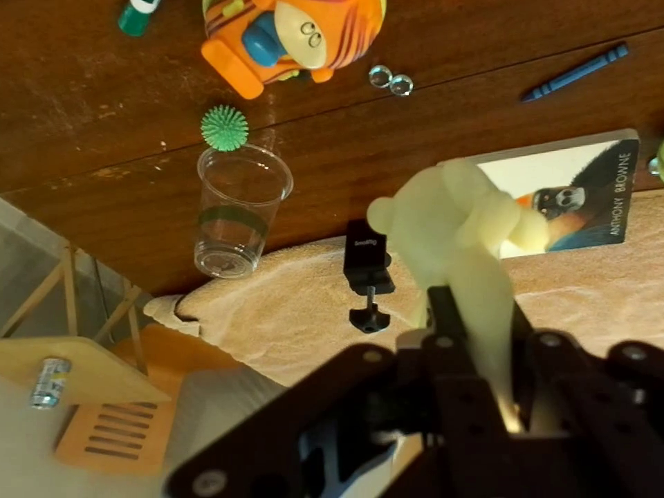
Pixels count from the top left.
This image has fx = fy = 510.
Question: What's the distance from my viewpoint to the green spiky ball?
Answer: around 42.7cm

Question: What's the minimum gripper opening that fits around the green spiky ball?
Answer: around 4.0cm

